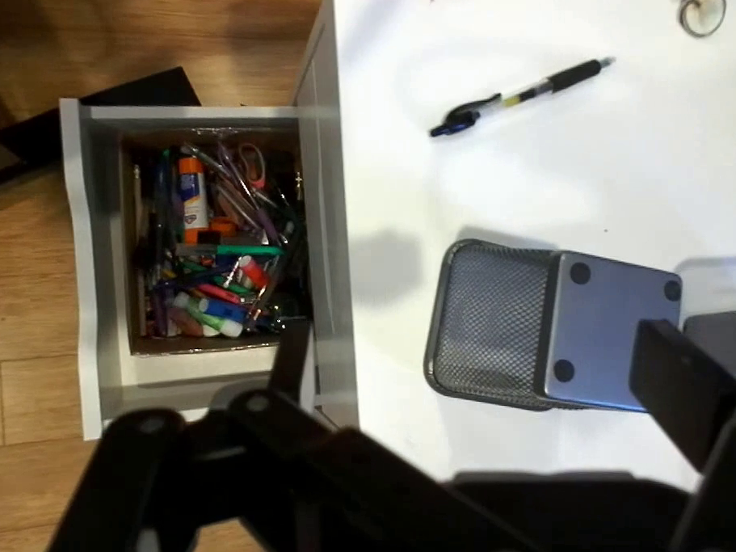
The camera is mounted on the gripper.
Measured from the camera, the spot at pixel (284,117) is 0.653 metres away.
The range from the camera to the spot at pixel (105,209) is 0.626 metres.
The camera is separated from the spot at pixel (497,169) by 0.388 metres.
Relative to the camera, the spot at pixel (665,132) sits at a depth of 0.419 metres.
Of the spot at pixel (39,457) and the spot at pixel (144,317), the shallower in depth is the spot at pixel (144,317).
